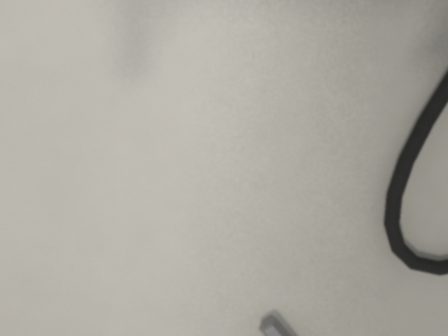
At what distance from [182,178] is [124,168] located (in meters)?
0.025

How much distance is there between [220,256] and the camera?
251 mm

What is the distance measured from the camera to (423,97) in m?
0.230

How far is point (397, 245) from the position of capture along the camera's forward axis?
245 mm

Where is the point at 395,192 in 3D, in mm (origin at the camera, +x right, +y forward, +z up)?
(72, 236, -10)

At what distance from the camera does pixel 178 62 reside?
8.73 inches

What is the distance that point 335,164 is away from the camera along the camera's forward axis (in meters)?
0.238

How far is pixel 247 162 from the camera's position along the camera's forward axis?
0.237 meters

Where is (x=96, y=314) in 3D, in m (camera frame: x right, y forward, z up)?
(-0.059, 0.259, -0.068)

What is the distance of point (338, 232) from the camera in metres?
0.249

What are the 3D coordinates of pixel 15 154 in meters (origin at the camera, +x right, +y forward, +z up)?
(-0.087, 0.232, 0.006)

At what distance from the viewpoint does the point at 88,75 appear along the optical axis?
22.2cm

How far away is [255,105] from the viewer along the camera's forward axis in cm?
22.9
